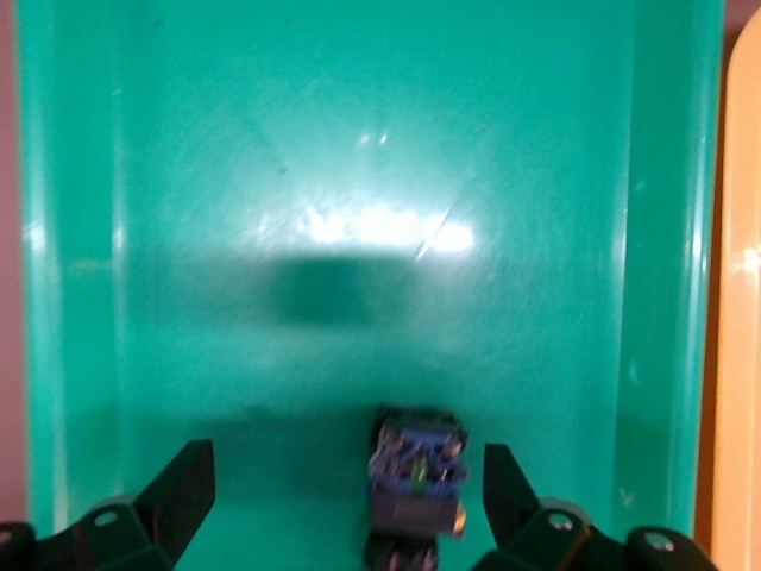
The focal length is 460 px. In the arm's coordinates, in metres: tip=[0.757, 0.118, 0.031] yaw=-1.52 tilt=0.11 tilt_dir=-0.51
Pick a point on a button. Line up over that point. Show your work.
Button: pixel (416, 474)
Going straight down, the gripper lands at: (352, 425)
Gap right in the picture ≈ 0.024 m
Gap up in the picture ≈ -0.009 m
Picture right, in the arm's axes = (cos(yaw), sin(yaw)) = (cos(-1.52), sin(-1.52)) = (0.051, -0.999)
Picture up, in the arm's axes = (-sin(yaw), cos(yaw)) = (0.999, 0.051)
Move = gap right × picture right + gap up × picture up = 0.024 × (0.051, -0.999) + (-0.009) × (0.999, 0.051) = (-0.008, -0.024) m
New position = tip + move = (0.757, 0.118) + (-0.008, -0.024) = (0.749, 0.094) m
Distance to move = √((-0.008)² + (-0.024)²) = 0.025 m
Lined up already (within 0.02 m)? 0.025 ≥ 0.02, so no
